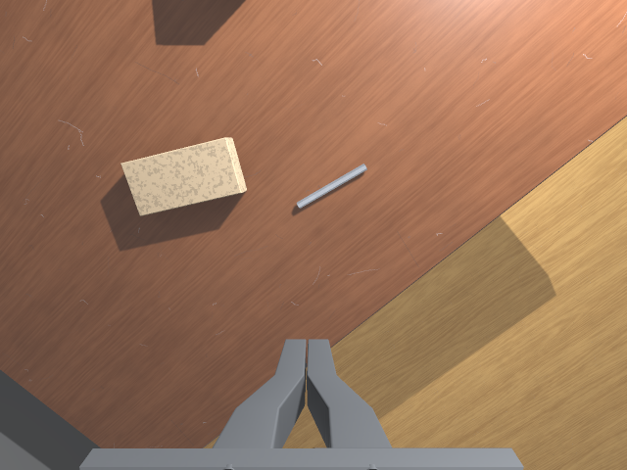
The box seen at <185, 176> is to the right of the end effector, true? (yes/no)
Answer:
no
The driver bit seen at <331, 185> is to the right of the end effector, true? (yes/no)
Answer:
yes
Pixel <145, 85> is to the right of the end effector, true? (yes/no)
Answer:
no
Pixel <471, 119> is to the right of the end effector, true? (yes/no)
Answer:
yes
